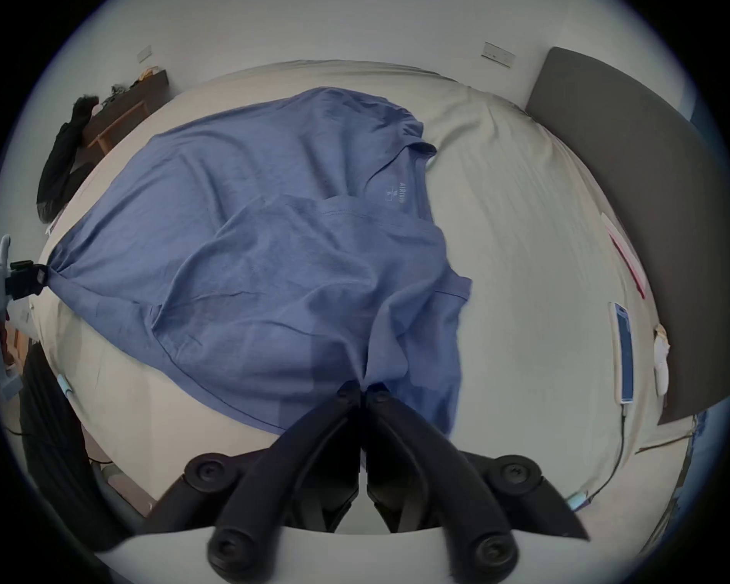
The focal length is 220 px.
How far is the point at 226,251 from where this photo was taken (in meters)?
0.151

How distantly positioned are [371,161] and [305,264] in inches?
5.94

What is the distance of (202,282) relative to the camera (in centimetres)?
14.2

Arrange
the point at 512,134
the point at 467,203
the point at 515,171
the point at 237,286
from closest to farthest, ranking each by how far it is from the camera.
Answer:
the point at 237,286 → the point at 467,203 → the point at 515,171 → the point at 512,134

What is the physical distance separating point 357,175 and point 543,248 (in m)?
0.245

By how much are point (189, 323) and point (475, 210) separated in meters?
0.304

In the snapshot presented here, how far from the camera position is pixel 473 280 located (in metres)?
0.190

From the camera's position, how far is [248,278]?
0.148m

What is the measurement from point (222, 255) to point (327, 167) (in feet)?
0.452

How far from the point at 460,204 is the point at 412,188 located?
0.061m

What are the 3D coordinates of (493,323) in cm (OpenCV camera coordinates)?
(12.1, 3.0, 18.2)

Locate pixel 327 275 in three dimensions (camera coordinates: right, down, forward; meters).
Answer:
(-0.027, -0.012, 0.157)

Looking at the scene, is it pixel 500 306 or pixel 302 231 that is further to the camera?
pixel 500 306

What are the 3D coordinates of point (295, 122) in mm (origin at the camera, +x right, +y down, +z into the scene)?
(-97, -237, 236)

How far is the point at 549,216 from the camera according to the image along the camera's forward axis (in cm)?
24.4

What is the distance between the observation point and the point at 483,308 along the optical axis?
0.184 m

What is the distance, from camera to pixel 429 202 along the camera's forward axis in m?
0.215

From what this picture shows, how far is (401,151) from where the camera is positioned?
22.3cm

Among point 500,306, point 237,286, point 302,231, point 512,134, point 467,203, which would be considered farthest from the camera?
point 512,134

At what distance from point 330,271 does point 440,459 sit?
0.135 meters

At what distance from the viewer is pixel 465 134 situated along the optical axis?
316mm

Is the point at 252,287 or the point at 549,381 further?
the point at 549,381
